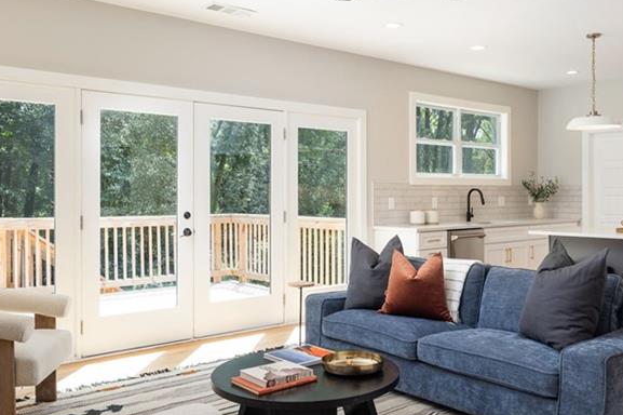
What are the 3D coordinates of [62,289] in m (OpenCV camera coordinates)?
(-1.81, 0.60, 4.57)

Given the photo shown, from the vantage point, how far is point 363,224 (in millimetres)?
6265

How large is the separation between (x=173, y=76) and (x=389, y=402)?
124 inches

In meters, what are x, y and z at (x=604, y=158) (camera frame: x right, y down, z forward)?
(3.80, -0.64, 7.51)

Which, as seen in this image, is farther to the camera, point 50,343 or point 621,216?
point 621,216

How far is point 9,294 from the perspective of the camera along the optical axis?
3722 mm

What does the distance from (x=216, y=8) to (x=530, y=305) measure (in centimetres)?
330

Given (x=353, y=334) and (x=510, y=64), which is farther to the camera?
(x=510, y=64)

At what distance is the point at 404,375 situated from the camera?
11.4ft

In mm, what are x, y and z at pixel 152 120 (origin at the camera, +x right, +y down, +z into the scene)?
(-1268, -702, 4995)

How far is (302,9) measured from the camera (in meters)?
4.77

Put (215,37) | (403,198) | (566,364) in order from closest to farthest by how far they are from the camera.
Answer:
(566,364) → (215,37) → (403,198)

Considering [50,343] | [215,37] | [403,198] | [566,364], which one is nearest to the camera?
[566,364]

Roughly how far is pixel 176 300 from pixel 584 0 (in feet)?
13.2

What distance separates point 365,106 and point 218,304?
254 cm

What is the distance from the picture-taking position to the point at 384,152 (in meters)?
6.45

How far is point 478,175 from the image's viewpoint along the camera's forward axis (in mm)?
7624

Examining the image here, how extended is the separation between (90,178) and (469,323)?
2.97 metres

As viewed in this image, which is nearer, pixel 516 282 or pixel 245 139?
pixel 516 282

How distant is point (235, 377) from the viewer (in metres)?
2.63

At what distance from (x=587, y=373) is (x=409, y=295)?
1327 millimetres

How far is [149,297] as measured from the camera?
4992 mm

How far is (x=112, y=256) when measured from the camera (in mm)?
4811
